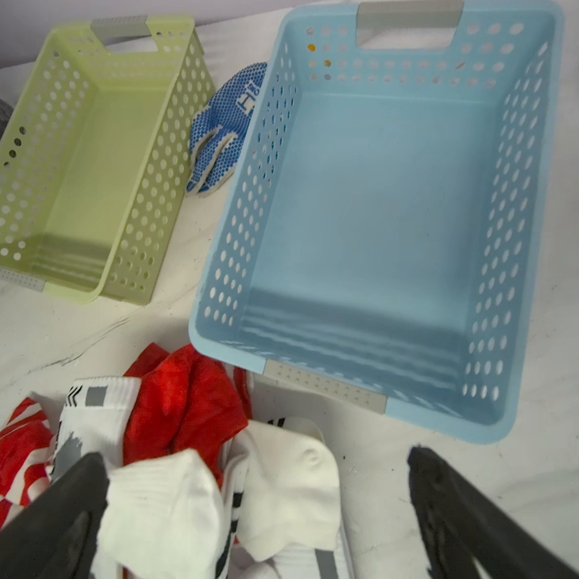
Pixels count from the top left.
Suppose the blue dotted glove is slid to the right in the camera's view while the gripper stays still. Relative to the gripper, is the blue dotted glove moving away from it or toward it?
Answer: Toward it
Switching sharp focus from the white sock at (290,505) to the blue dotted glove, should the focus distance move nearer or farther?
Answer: Farther
